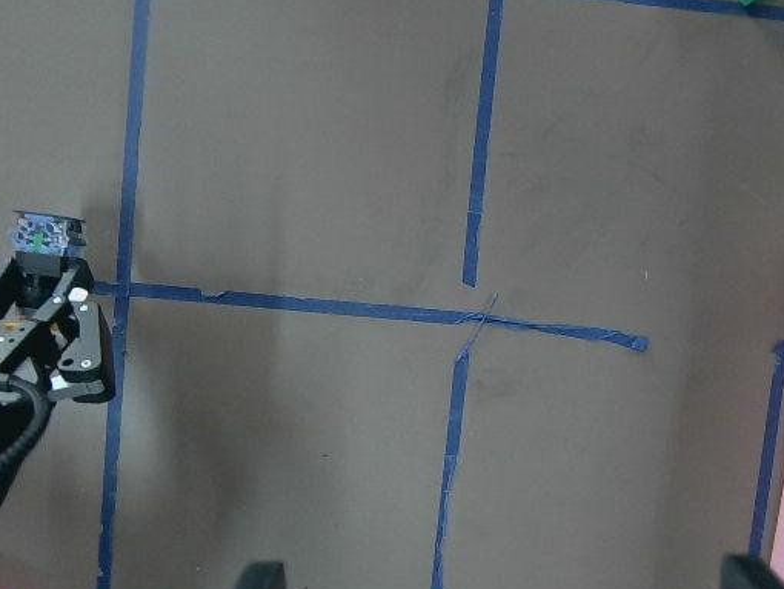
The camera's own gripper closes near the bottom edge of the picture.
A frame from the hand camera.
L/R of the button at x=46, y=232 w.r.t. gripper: Left
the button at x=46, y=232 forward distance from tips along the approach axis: 283 mm
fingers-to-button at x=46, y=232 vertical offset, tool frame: Up: 80 mm
